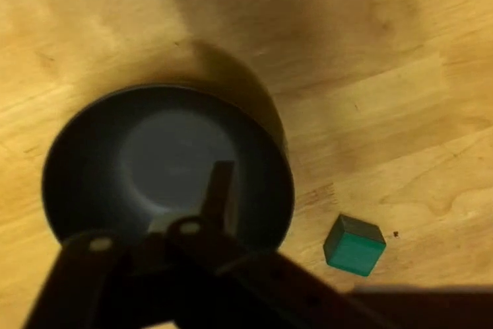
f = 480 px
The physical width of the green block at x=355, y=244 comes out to 4.6 cm.
